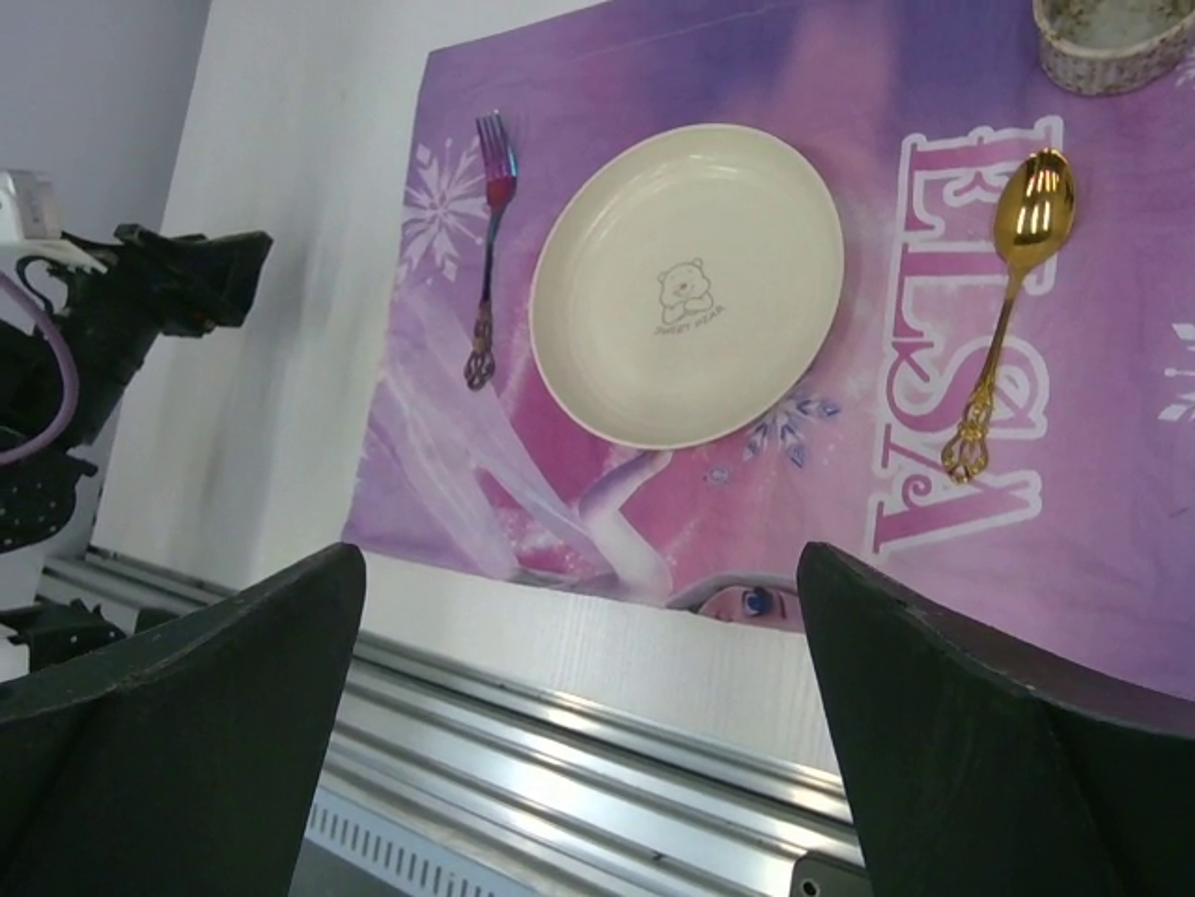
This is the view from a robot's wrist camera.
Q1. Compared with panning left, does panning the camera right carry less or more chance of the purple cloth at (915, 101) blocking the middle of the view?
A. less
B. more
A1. B.

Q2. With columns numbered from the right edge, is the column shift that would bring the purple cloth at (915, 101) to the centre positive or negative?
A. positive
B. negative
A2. A.

